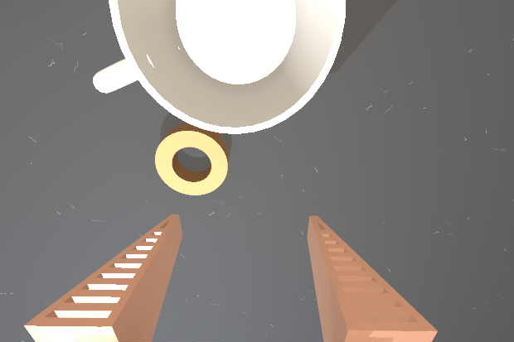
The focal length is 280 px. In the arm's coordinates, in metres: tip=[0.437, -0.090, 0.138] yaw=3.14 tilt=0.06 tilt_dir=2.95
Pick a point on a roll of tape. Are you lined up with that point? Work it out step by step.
Roll of tape: pixel (185, 175)
Spot straight below the gripper: (244, 160)
Error right in the image ≈ -0.052 m
Error up in the image ≈ -0.009 m
Image right, in the arm's axes = (cos(yaw), sin(yaw)) = (cos(3.14), sin(3.14)) = (-1.000, 0.002)
Image up, in the arm's axes = (-sin(yaw), cos(yaw)) = (-0.002, -1.000)
Move = error right × image right + error up × image up = -0.052 × (-1.000, 0.002) + (-0.009) × (-0.002, -1.000) = (0.052, 0.009) m
Goal = tip + move = (0.437, -0.090) + (0.052, 0.009) = (0.489, -0.081) m
Length of the move = √(0.052² + 0.009²) = 0.053 m
Lined up (within 0.02 m)? 0.053 ≥ 0.02, so no
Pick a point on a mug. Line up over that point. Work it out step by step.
Mug: pixel (225, 54)
Spot straight below the gripper: (244, 160)
Error right in the image ≈ -0.011 m
Error up in the image ≈ 0.085 m
Image right, in the arm's axes = (cos(yaw), sin(yaw)) = (cos(3.14), sin(3.14)) = (-1.000, 0.002)
Image up, in the arm's axes = (-sin(yaw), cos(yaw)) = (-0.002, -1.000)
Move = error right × image right + error up × image up = -0.011 × (-1.000, 0.002) + 0.085 × (-0.002, -1.000) = (0.011, -0.085) m
Goal = tip + move = (0.437, -0.090) + (0.011, -0.085) = (0.448, -0.175) m
Length of the move = √(0.011² + (-0.085)²) = 0.086 m
Lined up already (within 0.02 m)? 0.086 ≥ 0.02, so no
